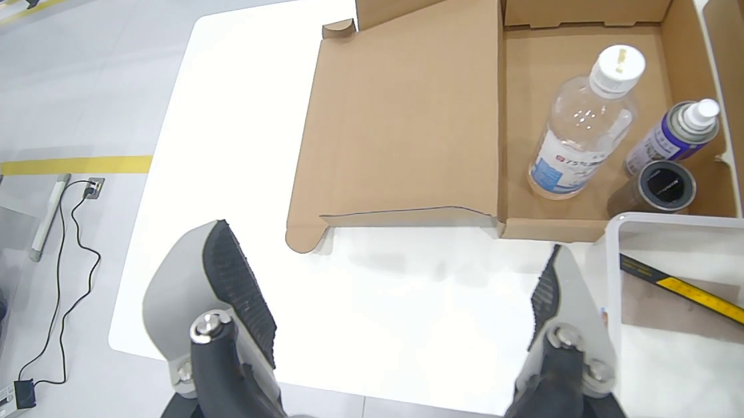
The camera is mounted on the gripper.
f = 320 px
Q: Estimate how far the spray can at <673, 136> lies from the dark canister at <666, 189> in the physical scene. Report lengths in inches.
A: 1.9 inches
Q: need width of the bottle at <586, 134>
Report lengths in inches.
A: 2.5 inches
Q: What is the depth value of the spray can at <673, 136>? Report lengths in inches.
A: 10.9 inches
